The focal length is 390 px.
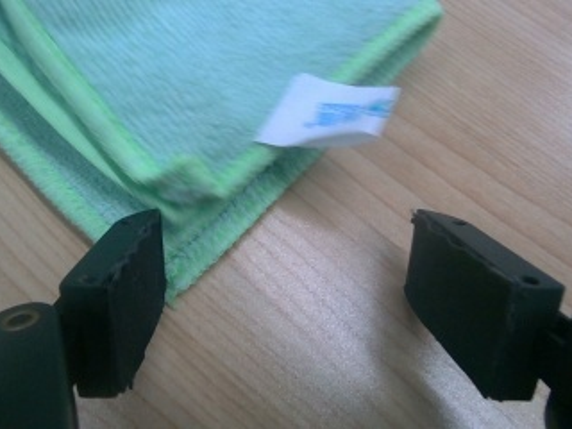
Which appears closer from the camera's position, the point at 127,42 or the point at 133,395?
the point at 133,395

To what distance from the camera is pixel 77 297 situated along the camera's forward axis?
2.34 inches

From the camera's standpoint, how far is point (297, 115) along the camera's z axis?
0.10 metres

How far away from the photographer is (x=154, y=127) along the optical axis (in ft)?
0.33

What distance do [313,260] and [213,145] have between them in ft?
0.14

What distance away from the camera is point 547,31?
0.16 meters

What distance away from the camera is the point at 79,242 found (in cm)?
10.5

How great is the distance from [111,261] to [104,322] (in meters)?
0.01

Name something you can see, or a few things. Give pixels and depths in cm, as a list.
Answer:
- small white tag (326,120): 9.9 cm

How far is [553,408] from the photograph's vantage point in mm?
66

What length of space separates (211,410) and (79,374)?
3.9 cm

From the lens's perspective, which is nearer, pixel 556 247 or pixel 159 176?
pixel 159 176

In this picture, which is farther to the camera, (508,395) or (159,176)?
(159,176)

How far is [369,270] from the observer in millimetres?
110

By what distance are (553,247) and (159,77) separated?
126 mm

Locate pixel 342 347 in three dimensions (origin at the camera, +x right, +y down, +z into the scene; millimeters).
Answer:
(14, 34, 101)

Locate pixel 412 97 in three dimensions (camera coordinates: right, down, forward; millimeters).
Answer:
(43, -41, 138)

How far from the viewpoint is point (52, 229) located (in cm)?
10.8
